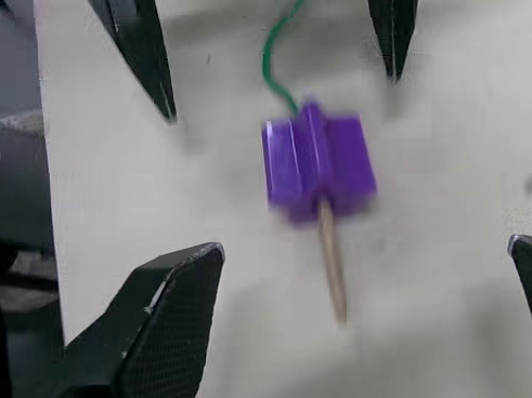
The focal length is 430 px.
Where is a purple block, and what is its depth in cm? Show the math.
Location: (316, 154)
Edges: (266, 166), (367, 153)
Apparent size = √((367 - 266)² + (166 - 153)²) = 102 px
Actual size ≈ 3.3 cm
Depth = focal length · actual size / apparent size = 430 · 3.3 / 102 = 13.9 cm
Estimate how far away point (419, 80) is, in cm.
17.2
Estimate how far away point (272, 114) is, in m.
0.16
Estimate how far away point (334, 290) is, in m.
0.13
